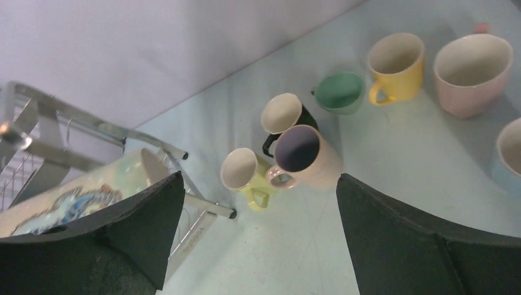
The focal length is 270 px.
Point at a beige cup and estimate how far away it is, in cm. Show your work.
Position in the image: (308, 147)
Endpoints: (274, 156), (339, 156)
Size in the image = 339 - 274 = 65 px
Real size ≈ 11.4 cm
Depth = focal length × real size / size in the image = 270 × 11.4 / 65 = 47.4 cm
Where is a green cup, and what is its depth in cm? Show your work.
Position in the image: (339, 92)
Endpoints: (311, 92), (364, 92)
Size in the image = 364 - 311 = 53 px
Real size ≈ 9.8 cm
Depth = focal length × real size / size in the image = 270 × 9.8 / 53 = 49.9 cm
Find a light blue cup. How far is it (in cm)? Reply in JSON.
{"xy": [507, 150], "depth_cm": 29.6}
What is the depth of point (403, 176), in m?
0.44
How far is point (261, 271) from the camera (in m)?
0.51
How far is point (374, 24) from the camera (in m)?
0.59
